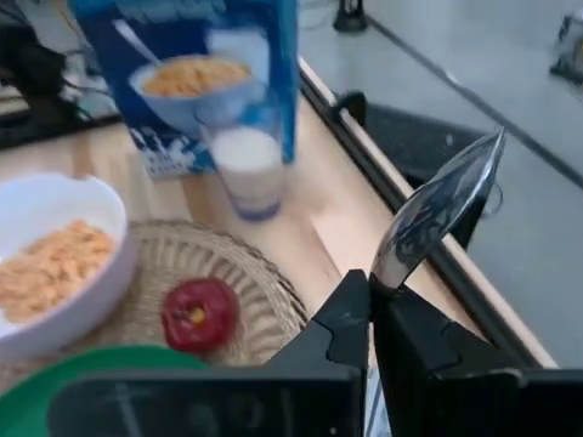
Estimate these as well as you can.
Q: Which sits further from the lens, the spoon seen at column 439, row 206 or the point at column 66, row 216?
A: point at column 66, row 216
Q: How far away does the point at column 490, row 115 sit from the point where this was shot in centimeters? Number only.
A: 198.2
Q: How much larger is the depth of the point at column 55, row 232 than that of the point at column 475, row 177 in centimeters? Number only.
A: 35.5
